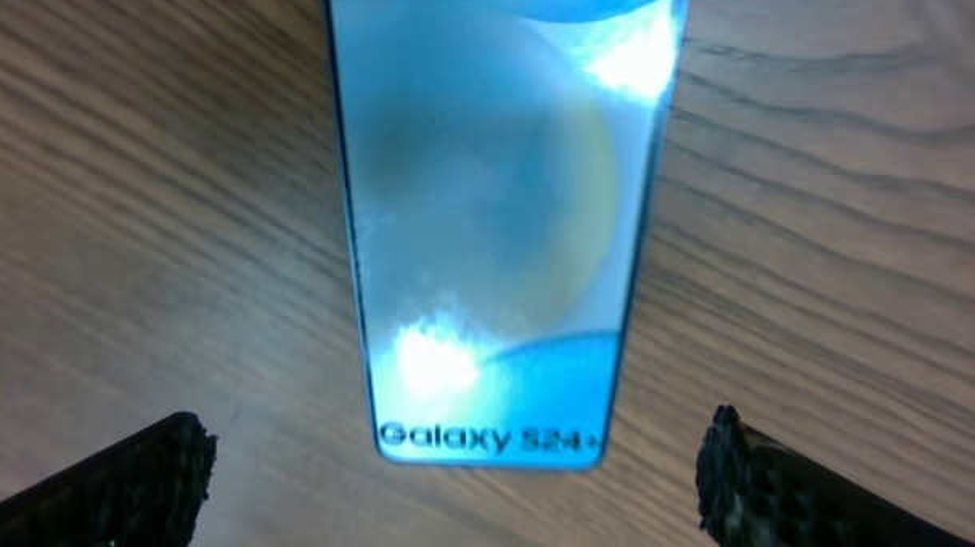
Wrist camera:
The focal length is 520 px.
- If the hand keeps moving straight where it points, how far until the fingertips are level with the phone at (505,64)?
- 0.052 m
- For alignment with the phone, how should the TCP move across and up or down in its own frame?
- 0.010 m right, 0.060 m up
